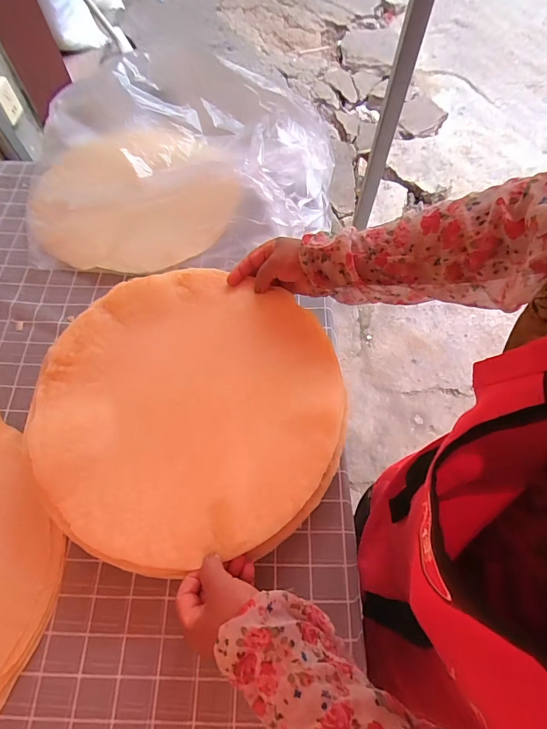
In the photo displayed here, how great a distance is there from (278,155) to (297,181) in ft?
0.18

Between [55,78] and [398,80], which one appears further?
[55,78]

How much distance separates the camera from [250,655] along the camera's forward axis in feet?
0.97

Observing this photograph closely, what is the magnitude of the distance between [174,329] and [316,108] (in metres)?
1.75

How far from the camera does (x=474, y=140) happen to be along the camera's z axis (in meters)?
1.81

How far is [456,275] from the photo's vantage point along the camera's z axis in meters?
0.39

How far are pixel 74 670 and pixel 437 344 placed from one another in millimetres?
1309

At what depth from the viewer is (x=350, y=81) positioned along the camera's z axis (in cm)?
192.8

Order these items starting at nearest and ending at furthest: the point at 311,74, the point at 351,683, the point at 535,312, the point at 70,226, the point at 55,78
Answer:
the point at 535,312 → the point at 351,683 → the point at 70,226 → the point at 55,78 → the point at 311,74

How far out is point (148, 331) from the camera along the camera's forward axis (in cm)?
50.3

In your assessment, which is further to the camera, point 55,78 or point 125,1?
point 125,1

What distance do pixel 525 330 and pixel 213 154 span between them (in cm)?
60.6

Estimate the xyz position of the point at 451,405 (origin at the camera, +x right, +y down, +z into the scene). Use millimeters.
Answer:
(591, 135, 1278)

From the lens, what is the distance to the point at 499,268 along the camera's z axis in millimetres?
363

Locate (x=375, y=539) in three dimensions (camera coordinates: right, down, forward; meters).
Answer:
(0.165, 0.283, 0.622)

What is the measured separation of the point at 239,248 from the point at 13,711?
607 millimetres

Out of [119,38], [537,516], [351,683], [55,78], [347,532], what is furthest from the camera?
[119,38]

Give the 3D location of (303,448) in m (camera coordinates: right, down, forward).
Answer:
(0.033, 0.092, 0.421)

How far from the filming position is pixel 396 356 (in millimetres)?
1365

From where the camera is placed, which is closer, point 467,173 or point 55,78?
point 55,78

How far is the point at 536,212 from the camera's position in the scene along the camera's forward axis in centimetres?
30.6

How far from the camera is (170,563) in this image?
384mm

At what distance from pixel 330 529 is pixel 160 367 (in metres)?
0.29
